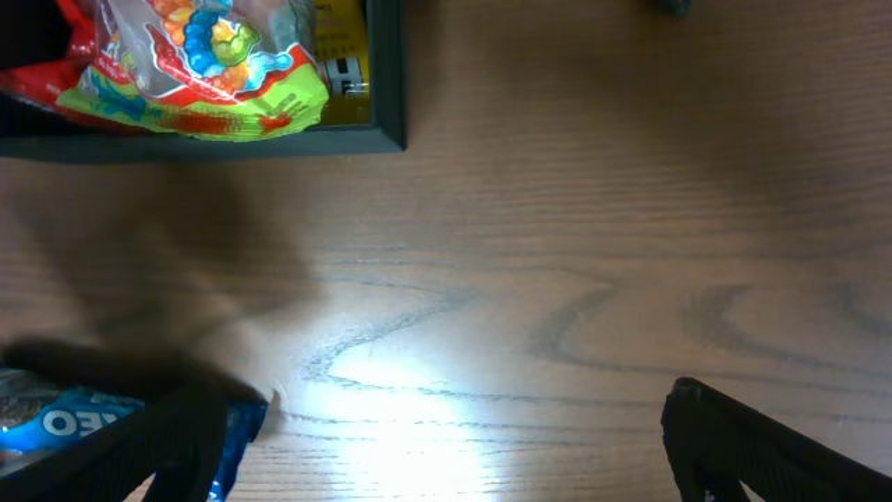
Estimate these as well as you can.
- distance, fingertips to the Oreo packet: 0.272 m
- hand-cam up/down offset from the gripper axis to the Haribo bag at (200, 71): up 0.062 m
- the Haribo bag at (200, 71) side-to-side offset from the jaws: left 0.092 m
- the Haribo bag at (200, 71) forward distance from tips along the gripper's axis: 0.109 m
